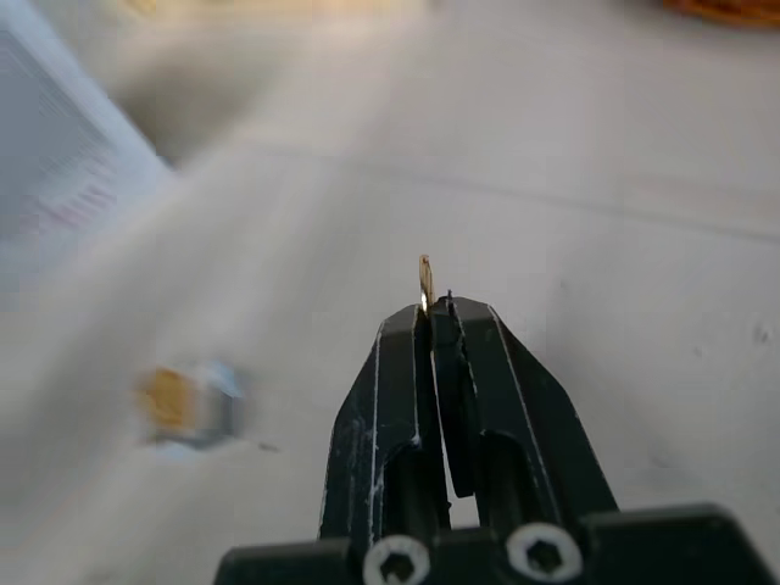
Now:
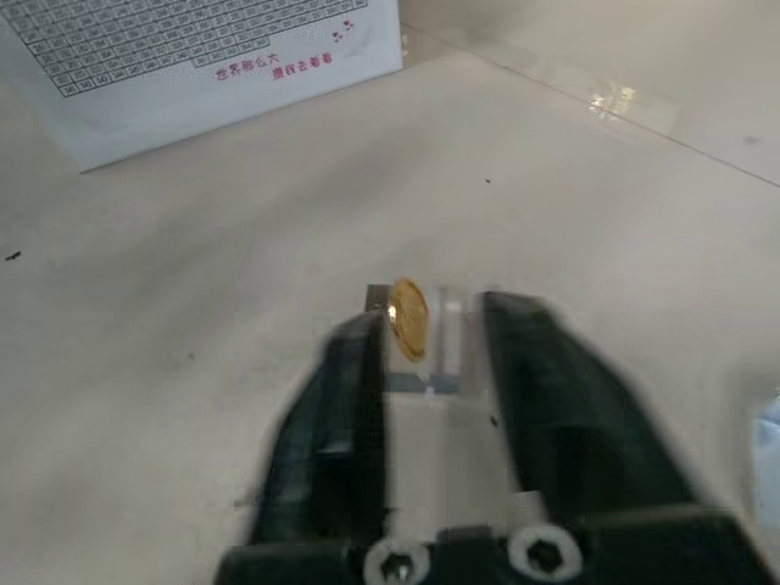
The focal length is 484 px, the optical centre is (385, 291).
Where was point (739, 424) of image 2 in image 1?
hidden
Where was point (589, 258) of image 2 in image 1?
[298, 264]
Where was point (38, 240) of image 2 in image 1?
out of view
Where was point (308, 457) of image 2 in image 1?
on the gripper
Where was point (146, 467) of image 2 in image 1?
out of view
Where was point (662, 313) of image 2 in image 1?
[352, 289]
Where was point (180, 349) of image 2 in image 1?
out of view
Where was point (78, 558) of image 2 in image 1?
out of view
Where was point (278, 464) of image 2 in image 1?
on the gripper
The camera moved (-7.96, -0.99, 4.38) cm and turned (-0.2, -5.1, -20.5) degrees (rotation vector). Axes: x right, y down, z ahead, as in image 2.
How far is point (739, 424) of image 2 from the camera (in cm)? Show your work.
In image 1: hidden, so can't triangulate
Depth by eye ≈ 12.6 cm
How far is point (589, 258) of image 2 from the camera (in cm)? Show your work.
In image 1: (298, 264)
Lens distortion: small
With the camera's turn undone = (298, 264) rotated by (0.2, 5.1, 20.5) degrees = (356, 242)
Disparity in x = 356 - 589 = -233 px
Pixels from centre = 356 - 385 = -29 px
Depth = (focal length * move right - pixels from centre * move ahead) / disparity = (484 * (-7.96) - (-29) * 4.38) / (-233) = (-3852.64 - (-127.02)) / (-233) = -3725.62 / (-233) = 16.0 cm
